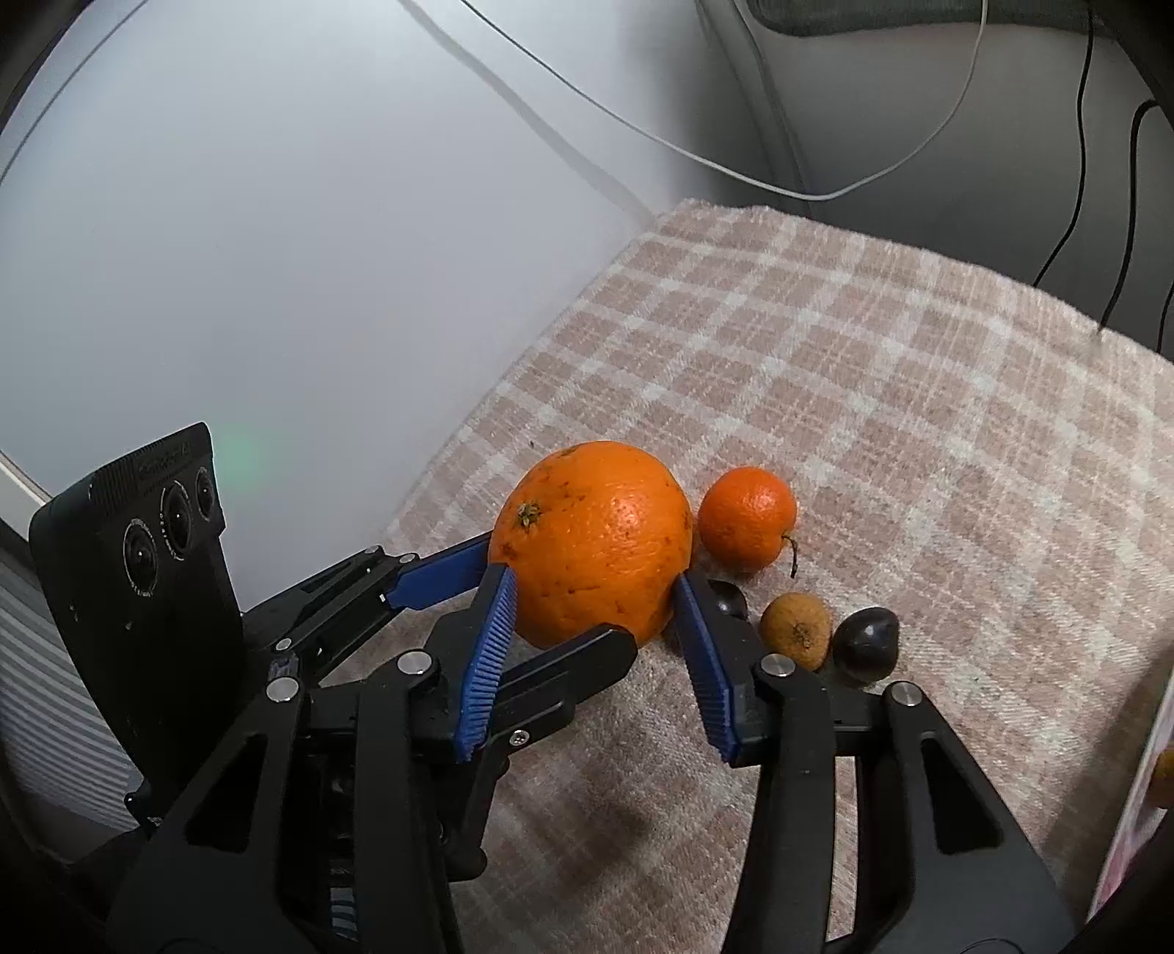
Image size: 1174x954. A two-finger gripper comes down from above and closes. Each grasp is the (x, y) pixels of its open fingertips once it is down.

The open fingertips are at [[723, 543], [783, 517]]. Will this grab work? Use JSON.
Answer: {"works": false, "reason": "too_narrow"}

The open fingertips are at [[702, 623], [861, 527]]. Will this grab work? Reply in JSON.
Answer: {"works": false, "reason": "slips"}

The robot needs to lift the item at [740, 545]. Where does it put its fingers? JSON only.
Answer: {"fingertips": [[681, 558], [823, 500]]}

